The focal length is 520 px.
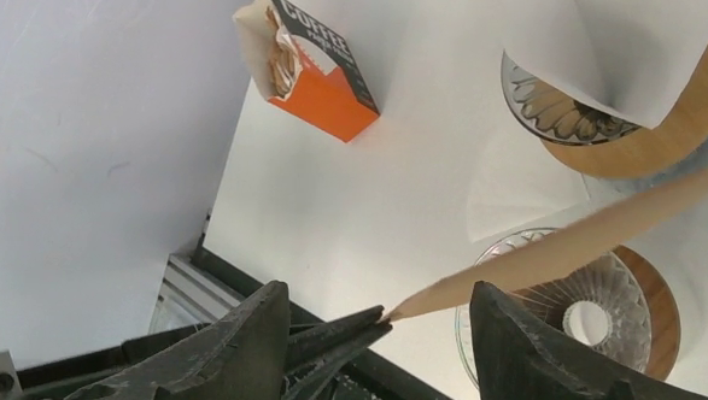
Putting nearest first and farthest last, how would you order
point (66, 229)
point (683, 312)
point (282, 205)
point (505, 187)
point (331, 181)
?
1. point (683, 312)
2. point (505, 187)
3. point (331, 181)
4. point (282, 205)
5. point (66, 229)

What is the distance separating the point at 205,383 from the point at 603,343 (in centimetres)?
26.5

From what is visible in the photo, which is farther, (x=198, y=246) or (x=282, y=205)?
(x=198, y=246)

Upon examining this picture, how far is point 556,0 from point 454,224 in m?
0.255

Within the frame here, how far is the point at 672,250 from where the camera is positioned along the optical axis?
1.235 feet

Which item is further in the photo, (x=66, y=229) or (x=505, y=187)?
(x=66, y=229)

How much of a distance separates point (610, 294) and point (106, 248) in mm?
715

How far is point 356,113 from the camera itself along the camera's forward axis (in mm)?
583

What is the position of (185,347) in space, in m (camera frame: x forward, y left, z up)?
(0.095, 0.031, -0.027)

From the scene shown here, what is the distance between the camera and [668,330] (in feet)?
0.819

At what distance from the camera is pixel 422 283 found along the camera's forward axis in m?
0.523

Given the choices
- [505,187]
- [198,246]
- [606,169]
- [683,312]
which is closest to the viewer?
[606,169]

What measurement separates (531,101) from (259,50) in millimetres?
347

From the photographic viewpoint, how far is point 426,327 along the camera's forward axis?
0.512 meters

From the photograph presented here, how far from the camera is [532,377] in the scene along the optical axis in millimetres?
84

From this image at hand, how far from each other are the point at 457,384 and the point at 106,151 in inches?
22.42

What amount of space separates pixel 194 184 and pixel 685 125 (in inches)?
28.14

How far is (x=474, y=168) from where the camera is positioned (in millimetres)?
507

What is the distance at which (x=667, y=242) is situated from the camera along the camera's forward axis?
1.246ft

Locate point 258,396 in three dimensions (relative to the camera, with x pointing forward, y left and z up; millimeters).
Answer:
(108, 20, -42)

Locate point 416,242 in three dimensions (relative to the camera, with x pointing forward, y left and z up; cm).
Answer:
(53.7, -6.6, -4.5)

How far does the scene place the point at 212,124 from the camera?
2.770 feet

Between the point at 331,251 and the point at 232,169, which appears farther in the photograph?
the point at 232,169
